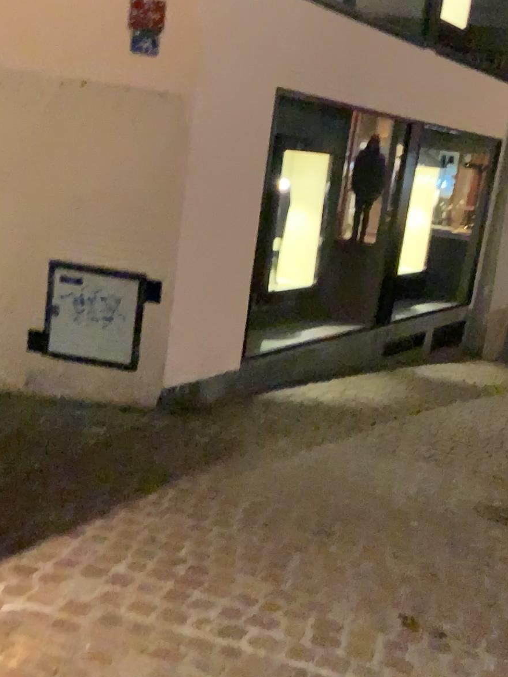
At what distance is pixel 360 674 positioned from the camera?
2615 millimetres

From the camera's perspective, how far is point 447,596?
3.27 m

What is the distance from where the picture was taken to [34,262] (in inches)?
199

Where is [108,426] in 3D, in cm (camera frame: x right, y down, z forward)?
(-76, 46, 482)

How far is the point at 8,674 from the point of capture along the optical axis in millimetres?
2425

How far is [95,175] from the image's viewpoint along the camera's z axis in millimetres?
4896

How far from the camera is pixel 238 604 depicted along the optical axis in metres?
2.98

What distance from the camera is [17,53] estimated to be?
15.7ft

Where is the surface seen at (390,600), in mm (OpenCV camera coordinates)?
(476, 913, 3168)

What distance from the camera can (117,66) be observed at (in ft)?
15.6

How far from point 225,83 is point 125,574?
286 cm

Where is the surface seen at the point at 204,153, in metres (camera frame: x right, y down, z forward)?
(-0.26, -0.98, 4.94)

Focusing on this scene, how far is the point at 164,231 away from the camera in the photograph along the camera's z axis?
193 inches

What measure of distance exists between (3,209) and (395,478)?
8.21ft
